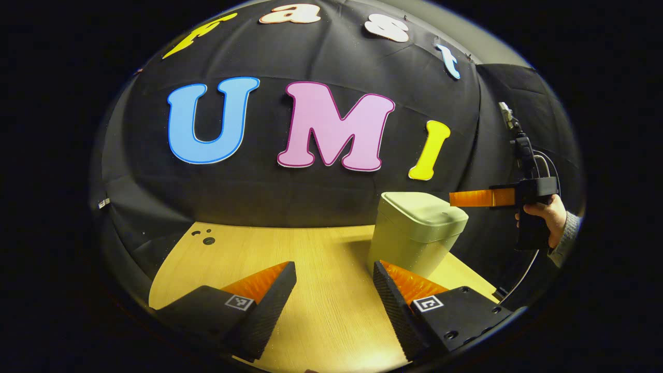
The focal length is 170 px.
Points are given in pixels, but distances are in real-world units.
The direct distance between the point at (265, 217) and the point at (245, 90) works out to 50 centimeters.
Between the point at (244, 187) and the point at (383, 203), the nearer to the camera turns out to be the point at (383, 203).
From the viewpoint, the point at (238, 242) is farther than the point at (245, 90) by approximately 18 centimeters.
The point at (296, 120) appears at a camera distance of 43 centimeters.
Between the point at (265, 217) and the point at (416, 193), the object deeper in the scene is the point at (265, 217).
